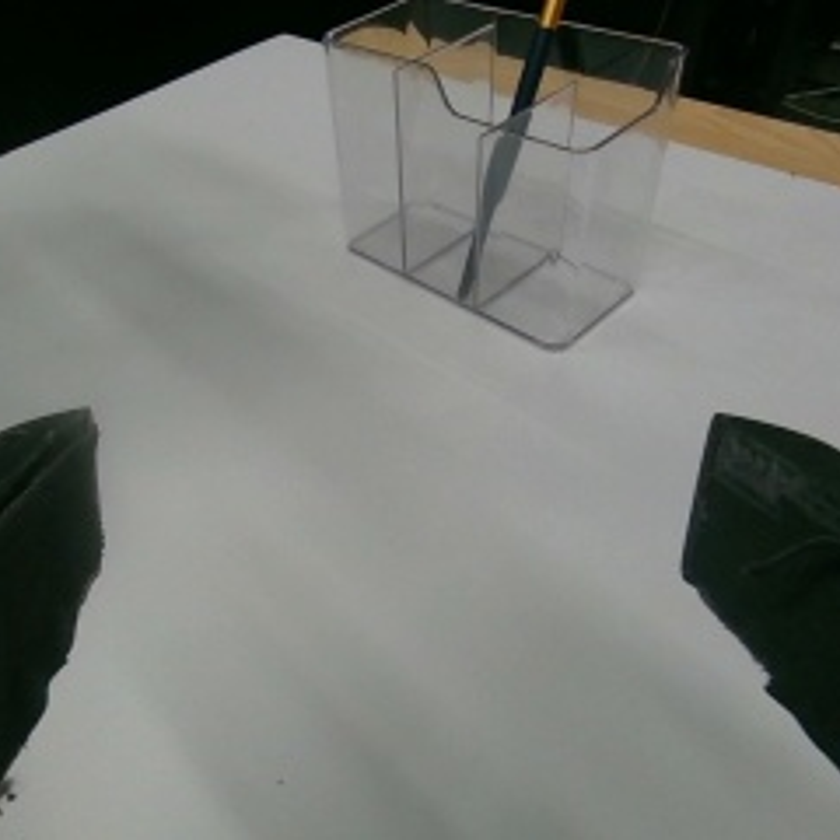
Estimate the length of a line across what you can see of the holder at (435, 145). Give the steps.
Real size: about 13.2 cm
Opposite edges: (338, 141), (650, 203)
Size in the image = sqrt((650 - 338)^2 + (203 - 141)^2) = 318 px
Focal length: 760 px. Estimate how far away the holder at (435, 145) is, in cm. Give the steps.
Depth = focal length * real size / size in the image = 760 * 13.2 / 318 = 31.5 cm
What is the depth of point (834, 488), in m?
0.069
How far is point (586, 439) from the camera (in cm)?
27.2
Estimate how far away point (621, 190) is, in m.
0.272
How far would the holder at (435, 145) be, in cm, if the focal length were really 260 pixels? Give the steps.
Depth = focal length * real size / size in the image = 260 * 13.2 / 318 = 10.8 cm
